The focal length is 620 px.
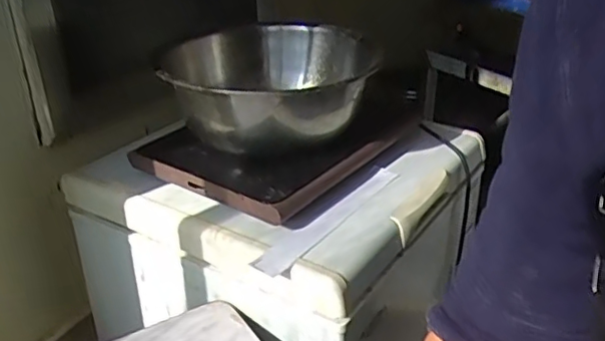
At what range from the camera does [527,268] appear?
33.5 cm

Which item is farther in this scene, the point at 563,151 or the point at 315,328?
the point at 315,328

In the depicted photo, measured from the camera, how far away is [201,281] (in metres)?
0.889

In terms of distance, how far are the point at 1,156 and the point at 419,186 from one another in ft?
2.211

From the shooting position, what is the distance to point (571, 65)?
256 mm

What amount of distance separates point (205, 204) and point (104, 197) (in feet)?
0.519

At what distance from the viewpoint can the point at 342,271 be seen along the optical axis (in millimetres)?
779

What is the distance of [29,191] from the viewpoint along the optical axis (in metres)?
1.069

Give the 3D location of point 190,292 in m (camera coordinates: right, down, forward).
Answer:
(-0.163, 0.177, 0.906)

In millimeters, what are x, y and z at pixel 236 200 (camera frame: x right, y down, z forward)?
(-90, 40, 850)

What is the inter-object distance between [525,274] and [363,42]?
75.7 cm

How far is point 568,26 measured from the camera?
25.3 cm

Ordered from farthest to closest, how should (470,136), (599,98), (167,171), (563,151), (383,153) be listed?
(470,136), (383,153), (167,171), (563,151), (599,98)

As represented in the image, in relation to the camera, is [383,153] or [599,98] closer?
[599,98]

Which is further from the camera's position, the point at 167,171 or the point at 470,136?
the point at 470,136

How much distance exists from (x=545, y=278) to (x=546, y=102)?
4.01 inches

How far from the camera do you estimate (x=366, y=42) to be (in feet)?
3.471

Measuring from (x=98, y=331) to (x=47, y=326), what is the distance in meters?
0.228

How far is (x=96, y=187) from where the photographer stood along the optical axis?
36.73 inches

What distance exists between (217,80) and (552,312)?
0.878 metres

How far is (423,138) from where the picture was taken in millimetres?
1098

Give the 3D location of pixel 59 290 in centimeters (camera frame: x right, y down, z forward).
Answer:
(-49.4, 24.4, 126.6)

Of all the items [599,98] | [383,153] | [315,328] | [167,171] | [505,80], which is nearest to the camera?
[599,98]
